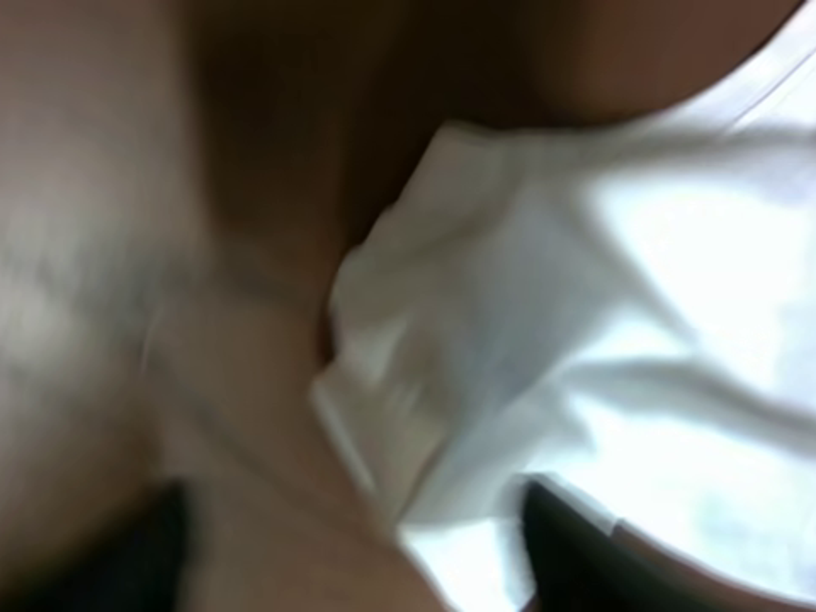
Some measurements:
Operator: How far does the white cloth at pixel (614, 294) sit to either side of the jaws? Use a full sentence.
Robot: The TCP must translate sideways to align with the white cloth at pixel (614, 294), by 9.9 centimeters right.
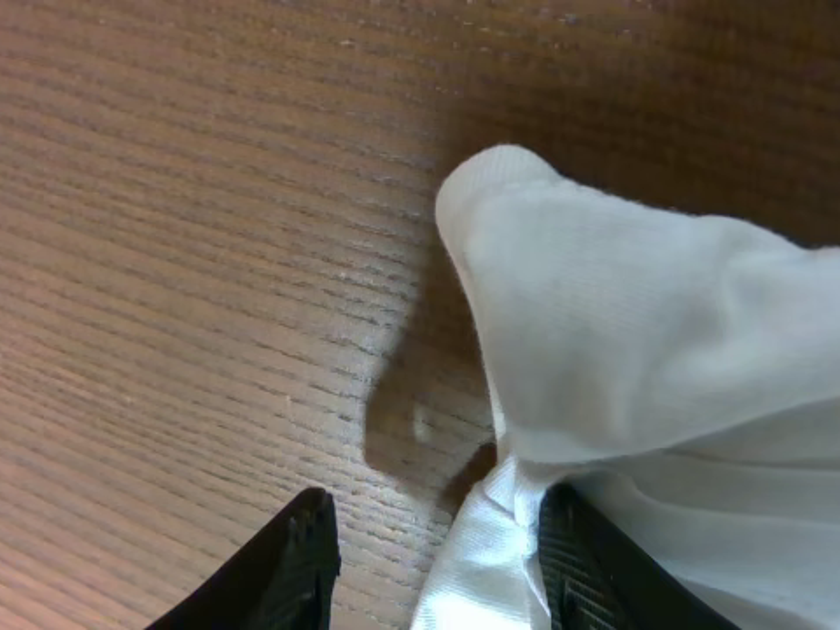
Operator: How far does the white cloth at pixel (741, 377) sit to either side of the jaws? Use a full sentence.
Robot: The TCP must translate sideways to align with the white cloth at pixel (741, 377), by 4.4 centimeters right.
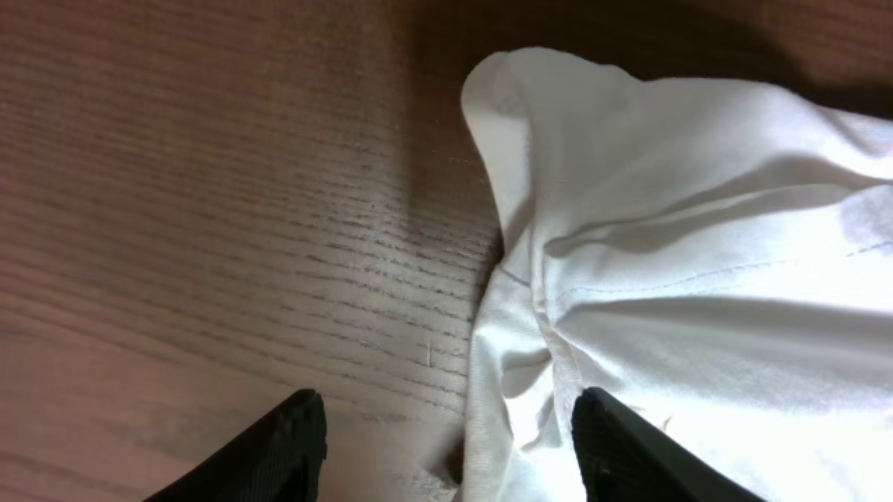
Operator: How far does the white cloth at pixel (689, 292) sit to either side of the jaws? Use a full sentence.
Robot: The TCP must translate sideways to align with the white cloth at pixel (689, 292), by 7.3 centimeters right.
